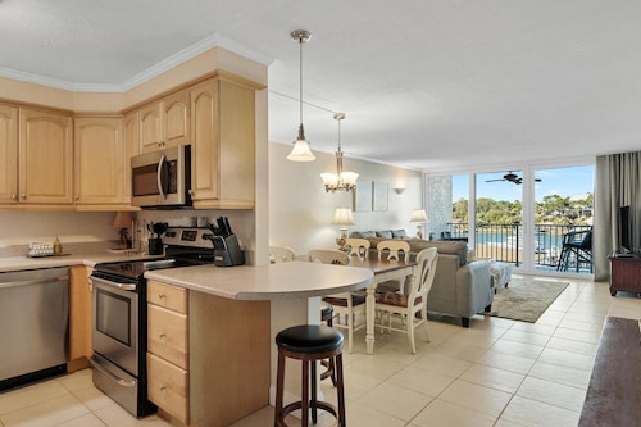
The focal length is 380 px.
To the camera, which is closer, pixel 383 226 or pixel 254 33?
pixel 254 33

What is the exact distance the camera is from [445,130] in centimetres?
517

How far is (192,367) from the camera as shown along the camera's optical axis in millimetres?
2065

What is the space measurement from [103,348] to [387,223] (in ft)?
21.3

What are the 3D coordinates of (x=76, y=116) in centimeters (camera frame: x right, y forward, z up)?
(-213, 330, 85)

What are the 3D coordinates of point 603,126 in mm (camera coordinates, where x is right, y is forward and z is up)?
(3590, 4990, 1106)

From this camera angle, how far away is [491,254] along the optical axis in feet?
28.6

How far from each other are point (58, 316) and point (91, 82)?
1.95 m

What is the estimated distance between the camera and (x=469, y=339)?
3848 mm

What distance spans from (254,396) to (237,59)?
2202mm

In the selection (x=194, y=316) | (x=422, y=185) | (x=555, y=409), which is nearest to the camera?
(x=194, y=316)

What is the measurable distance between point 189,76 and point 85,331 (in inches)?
84.5

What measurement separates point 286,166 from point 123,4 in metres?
3.80

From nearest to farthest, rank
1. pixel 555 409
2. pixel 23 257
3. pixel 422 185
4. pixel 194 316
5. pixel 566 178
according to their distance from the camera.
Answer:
pixel 194 316 → pixel 555 409 → pixel 23 257 → pixel 566 178 → pixel 422 185

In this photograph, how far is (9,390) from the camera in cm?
264

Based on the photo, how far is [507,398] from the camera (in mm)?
2614

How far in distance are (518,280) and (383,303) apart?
182 inches

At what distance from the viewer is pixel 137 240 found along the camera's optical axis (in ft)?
12.1

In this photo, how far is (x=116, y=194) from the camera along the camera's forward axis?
3.33 metres

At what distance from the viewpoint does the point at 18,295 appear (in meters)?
2.66

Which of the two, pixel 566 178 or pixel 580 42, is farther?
pixel 566 178

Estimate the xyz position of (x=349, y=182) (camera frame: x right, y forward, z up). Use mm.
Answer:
(388, 5240, 417)

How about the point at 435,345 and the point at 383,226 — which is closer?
the point at 435,345
